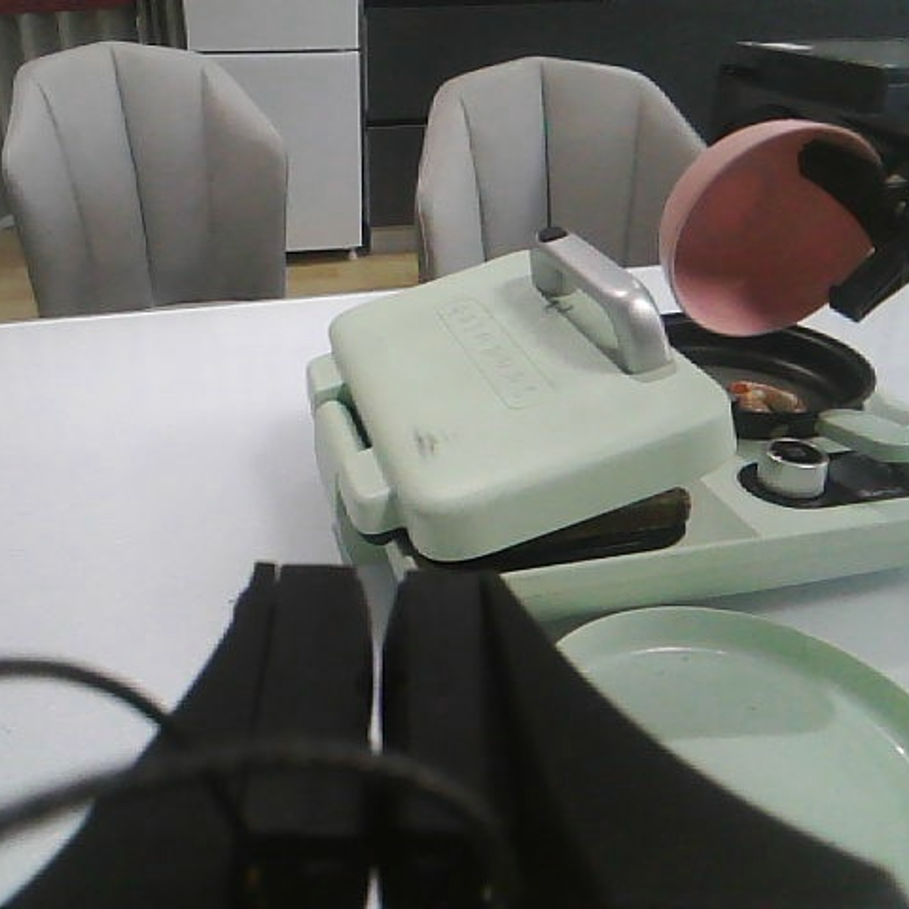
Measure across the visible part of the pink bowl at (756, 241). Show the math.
Real size ≈ 12.4 cm
Opposite edges: (754, 333), (778, 121)
Size in pixels = √((778 - 754)² + (333 - 121)²) = 213 px
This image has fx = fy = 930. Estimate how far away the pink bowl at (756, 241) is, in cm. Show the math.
Distance from the camera = focal length · real size / size in pixels = 930 · 12.4 / 213 = 54.1 cm
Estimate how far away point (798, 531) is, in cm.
46.6
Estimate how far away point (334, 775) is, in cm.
7.2
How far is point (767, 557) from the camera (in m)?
0.468
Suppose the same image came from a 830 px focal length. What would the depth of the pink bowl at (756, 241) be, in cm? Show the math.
Distance from the camera = focal length · real size / size in pixels = 830 · 12.4 / 213 = 48.3 cm
